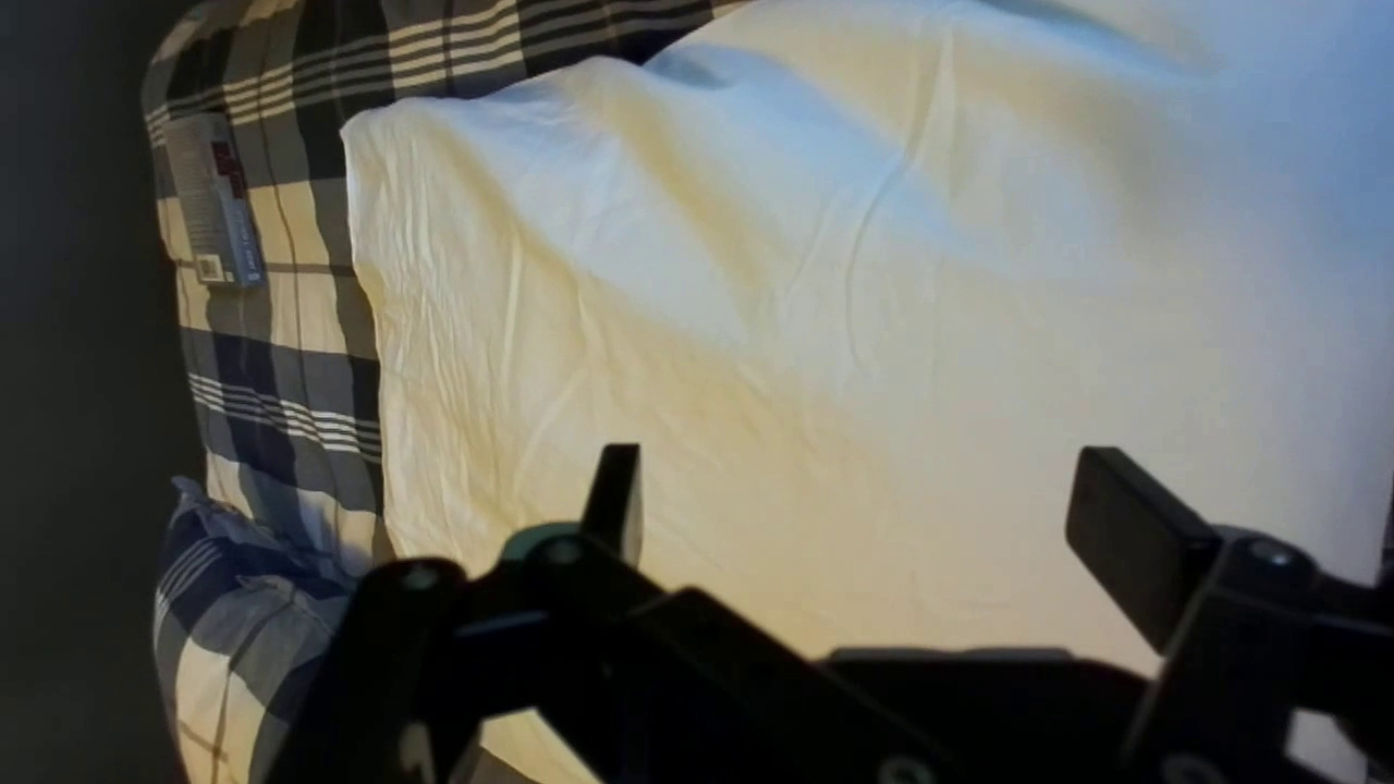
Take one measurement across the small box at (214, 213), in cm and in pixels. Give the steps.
Actual size ≈ 17.8 cm
Edge pixels: (193, 115), (231, 285)
Size in pixels = √((231 − 193)² + (285 − 115)²) = 174 px
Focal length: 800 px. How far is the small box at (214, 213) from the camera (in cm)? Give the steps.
Depth = focal length × actual size / size in pixels = 800 × 17.8 / 174 = 81.8 cm
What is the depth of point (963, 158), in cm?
25.7
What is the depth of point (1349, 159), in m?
0.217
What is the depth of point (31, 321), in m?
1.848
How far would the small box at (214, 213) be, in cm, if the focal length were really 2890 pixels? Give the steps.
Depth = focal length × actual size / size in pixels = 2890 × 17.8 / 174 = 295.6 cm
